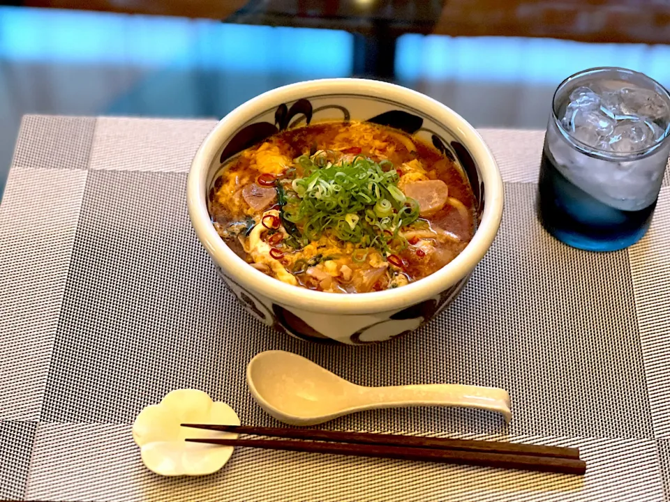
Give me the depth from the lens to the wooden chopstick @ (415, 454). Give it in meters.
I'd estimate 0.649m.
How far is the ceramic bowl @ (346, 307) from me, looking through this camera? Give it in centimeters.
That's 62.1cm.
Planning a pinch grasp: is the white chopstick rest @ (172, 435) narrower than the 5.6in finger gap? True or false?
True.
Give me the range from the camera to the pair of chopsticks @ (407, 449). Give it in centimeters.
65.0cm, roughly.
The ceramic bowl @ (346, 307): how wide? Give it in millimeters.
I'd say 183mm.
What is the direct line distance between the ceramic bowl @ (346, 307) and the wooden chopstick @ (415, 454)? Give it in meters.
I get 0.097m.
